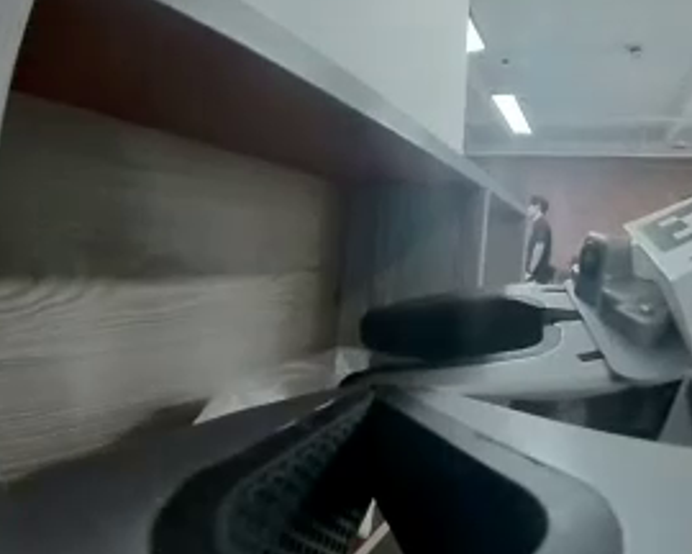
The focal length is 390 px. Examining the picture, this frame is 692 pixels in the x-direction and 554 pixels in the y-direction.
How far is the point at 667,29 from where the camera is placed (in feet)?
6.420

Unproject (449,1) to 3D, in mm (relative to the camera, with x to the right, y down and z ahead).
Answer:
(175, -458, 527)

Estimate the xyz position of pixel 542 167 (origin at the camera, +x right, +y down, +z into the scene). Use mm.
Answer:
(2414, -1268, 4256)

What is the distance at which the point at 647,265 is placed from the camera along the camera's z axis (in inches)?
5.19

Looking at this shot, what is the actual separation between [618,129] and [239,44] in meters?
5.194

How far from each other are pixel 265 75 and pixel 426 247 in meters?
0.246

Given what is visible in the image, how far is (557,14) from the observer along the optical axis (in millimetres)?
2140

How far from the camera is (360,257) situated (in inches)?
14.31

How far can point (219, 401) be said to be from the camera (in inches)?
10.68

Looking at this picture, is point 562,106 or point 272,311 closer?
point 272,311

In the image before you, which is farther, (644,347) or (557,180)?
(557,180)

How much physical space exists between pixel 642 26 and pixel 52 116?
346.3 centimetres

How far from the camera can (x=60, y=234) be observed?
16.7 cm

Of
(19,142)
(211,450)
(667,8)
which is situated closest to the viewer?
(211,450)

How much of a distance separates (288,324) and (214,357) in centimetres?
7.6

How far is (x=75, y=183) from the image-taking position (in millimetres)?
167

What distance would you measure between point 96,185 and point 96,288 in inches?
2.11

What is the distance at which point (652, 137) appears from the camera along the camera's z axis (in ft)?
11.776

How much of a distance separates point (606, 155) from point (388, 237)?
4822 mm

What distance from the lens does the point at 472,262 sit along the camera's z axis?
1.012ft

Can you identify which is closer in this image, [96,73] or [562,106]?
[96,73]

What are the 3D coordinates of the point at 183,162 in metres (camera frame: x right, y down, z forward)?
(-0.099, -0.065, 0.216)

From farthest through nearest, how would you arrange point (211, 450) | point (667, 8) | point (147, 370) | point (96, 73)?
point (667, 8)
point (147, 370)
point (96, 73)
point (211, 450)
